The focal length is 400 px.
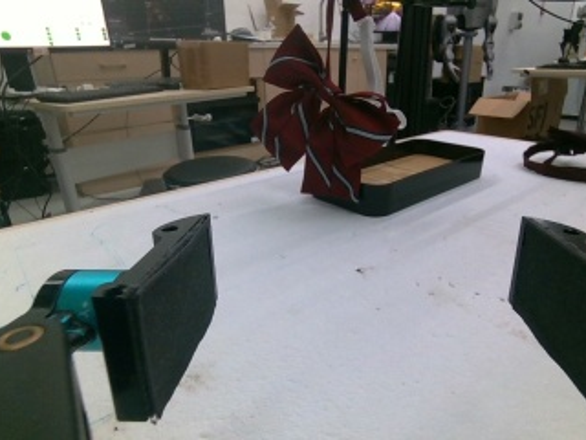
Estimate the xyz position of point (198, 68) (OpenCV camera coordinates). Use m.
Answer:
(-0.365, -0.591, 1.585)

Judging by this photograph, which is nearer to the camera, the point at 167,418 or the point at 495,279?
the point at 167,418

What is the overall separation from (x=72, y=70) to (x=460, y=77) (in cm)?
286.5

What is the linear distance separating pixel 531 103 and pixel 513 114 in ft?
0.612

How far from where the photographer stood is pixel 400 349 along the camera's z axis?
0.195 metres

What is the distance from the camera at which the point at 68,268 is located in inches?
11.39

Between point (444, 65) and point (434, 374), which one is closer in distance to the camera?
point (434, 374)

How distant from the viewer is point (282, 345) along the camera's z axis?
8.00 inches

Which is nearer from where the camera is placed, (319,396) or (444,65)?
(319,396)

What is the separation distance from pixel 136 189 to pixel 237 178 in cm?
203.8

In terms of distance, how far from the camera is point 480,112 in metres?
2.126

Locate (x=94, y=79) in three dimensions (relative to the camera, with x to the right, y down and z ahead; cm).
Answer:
(-107.3, -76.1, 224.0)

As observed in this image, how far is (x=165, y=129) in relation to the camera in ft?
6.595

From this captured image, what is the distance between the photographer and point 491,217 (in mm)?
341

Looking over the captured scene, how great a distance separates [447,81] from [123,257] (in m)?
3.655

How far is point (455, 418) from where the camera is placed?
0.156 metres

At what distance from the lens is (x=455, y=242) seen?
0.297m

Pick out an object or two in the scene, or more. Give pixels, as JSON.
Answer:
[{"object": "striped tie", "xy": [326, 129]}]
